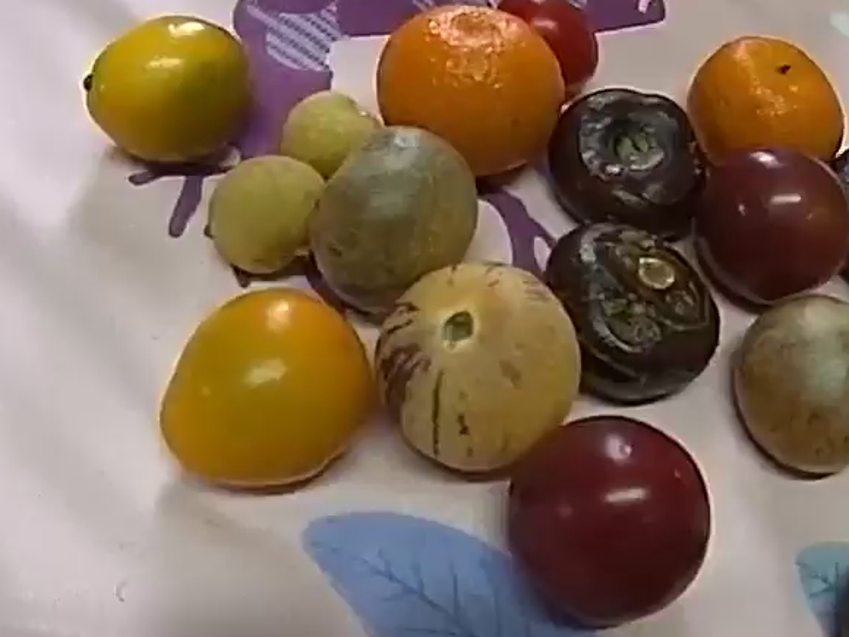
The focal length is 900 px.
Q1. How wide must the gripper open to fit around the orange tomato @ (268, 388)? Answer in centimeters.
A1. About 3.7 cm, judging by the image.

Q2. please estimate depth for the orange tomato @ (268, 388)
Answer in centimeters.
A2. 16.9 cm.

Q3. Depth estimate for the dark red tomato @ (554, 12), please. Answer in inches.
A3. The camera is 8.9 in from the dark red tomato @ (554, 12).

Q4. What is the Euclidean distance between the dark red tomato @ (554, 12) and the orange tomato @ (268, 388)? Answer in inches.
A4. approx 5.6 in

